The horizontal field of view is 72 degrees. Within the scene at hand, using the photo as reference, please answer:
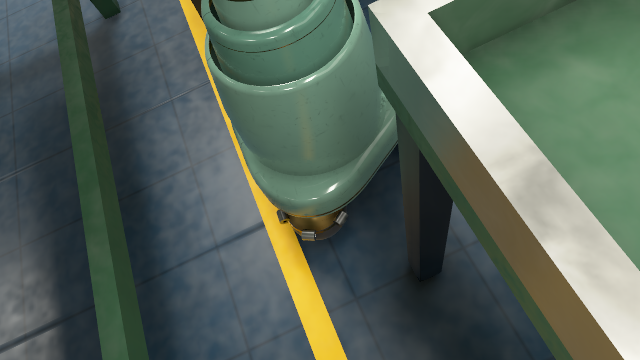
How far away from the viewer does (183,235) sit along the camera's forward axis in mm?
1286

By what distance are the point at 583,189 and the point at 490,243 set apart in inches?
3.55

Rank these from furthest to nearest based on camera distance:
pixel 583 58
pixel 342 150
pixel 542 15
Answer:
pixel 342 150 → pixel 542 15 → pixel 583 58

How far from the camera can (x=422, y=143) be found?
0.45 m

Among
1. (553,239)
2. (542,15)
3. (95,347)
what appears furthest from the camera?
(95,347)

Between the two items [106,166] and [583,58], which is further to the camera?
[106,166]

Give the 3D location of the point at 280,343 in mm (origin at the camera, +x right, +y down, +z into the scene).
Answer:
(-99, 408, 1093)

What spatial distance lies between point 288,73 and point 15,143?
1.35 m

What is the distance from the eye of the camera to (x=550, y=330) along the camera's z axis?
1.116 ft

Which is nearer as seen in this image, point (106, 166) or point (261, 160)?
point (261, 160)

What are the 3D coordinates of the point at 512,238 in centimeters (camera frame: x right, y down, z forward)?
(14.4, 4.4, 32.8)

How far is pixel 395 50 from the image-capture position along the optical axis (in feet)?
1.29

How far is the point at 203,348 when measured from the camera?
112.7 cm

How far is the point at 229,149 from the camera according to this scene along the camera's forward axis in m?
1.39

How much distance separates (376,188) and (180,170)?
627mm

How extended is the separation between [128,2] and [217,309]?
1.38m

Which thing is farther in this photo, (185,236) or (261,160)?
(185,236)

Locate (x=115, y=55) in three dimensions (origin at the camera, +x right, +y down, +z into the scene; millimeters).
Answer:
(-794, -483, 1699)

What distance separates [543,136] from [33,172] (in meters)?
1.63

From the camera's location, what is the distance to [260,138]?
2.914 feet

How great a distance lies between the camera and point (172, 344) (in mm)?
1148

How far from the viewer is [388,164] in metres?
1.25

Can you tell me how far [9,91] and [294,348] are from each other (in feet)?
5.05
